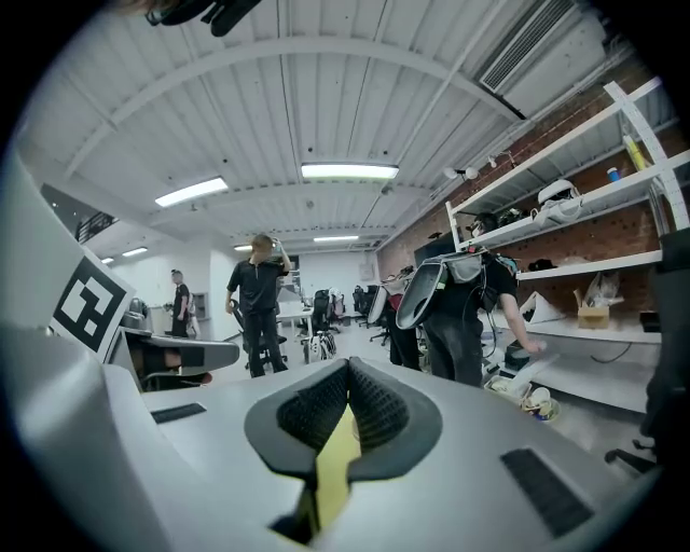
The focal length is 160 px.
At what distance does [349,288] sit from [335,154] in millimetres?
4262

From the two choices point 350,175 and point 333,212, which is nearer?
point 350,175

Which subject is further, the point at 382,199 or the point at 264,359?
the point at 382,199

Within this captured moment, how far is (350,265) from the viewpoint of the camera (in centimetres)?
581.4

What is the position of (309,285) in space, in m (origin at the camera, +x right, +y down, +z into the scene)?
(-1.386, 0.245, 5.454)

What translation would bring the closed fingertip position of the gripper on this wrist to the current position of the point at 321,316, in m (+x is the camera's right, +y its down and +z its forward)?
(-0.599, 0.754, 3.238)

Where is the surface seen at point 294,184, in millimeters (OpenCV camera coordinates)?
(-981, -1636, 2562)

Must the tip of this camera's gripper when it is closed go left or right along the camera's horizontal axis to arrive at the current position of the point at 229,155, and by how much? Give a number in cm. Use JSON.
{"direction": "left", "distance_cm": 166.5}

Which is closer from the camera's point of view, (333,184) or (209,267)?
(333,184)

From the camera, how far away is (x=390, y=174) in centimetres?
202.2

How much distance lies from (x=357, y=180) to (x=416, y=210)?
1.744 m

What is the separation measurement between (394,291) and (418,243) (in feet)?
8.494

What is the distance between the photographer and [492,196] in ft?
4.413

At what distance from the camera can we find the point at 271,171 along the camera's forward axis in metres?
2.167

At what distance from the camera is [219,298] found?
3.581m

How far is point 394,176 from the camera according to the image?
6.797 feet

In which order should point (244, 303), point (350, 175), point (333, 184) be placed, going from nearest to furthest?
point (244, 303) → point (350, 175) → point (333, 184)

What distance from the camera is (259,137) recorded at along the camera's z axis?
1499 mm

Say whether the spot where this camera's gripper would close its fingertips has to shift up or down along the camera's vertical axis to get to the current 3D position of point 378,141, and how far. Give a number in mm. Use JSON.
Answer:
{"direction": "up", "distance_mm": 1923}

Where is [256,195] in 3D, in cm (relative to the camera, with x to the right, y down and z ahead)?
(-163.9, -142.7, 242.5)

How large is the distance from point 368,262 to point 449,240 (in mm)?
3641

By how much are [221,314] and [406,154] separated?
531.2 centimetres

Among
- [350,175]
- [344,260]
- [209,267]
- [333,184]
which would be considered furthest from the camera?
[344,260]

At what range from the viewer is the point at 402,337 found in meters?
1.606

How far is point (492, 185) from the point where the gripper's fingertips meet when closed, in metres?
1.997

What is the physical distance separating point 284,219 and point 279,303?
2.335 meters

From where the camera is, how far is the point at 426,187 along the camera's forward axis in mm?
3008
